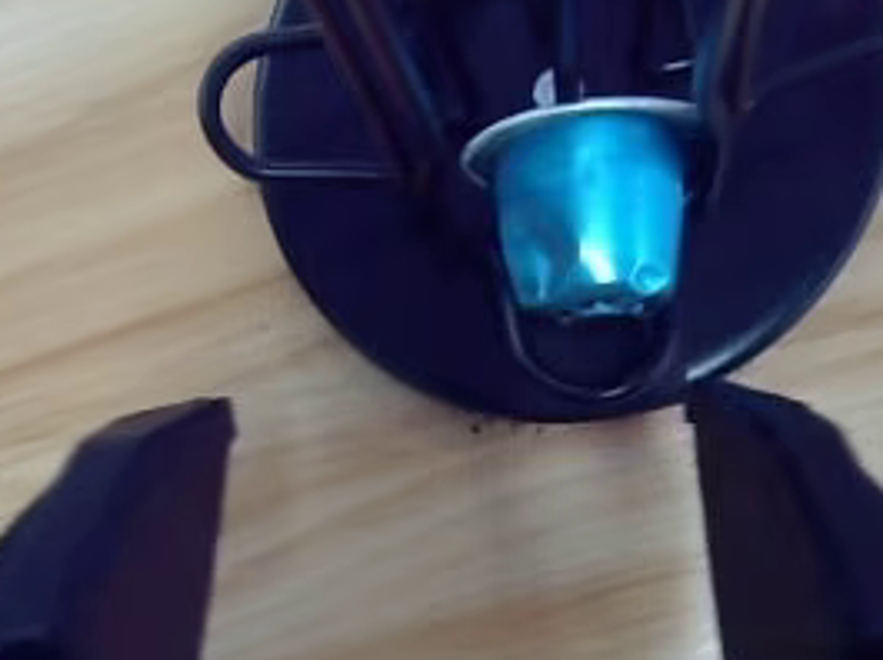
I'm curious how wide the blue capsule is. In millimetres, please. Reply in plain English. The width across the blue capsule works out to 28 mm.
